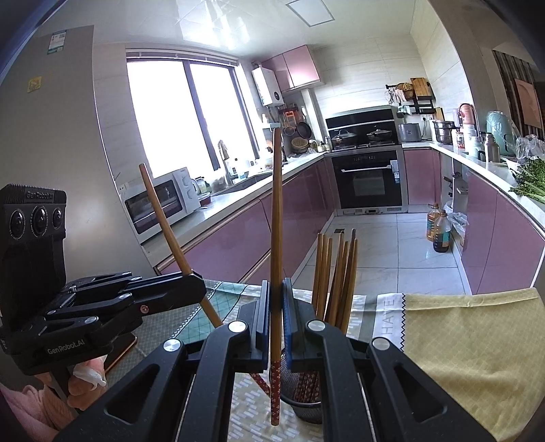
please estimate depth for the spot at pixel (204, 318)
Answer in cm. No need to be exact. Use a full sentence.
From the lens, the spot at pixel (204, 318) is about 43 centimeters away.
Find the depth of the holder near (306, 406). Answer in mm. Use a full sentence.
The distance between the lens and the holder near (306, 406) is 138 millimeters.
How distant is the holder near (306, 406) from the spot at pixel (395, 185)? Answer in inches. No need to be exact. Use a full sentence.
The real-world distance between the spot at pixel (395, 185) and the holder near (306, 406) is approximately 94 inches.
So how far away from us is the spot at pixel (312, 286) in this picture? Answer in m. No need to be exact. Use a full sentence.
The estimated depth of the spot at pixel (312, 286) from the camera is 1.53 meters.
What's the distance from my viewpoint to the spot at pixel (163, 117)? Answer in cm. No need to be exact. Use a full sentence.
From where the picture was taken, the spot at pixel (163, 117) is about 131 centimeters away.
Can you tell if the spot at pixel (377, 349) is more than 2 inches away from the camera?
Yes.
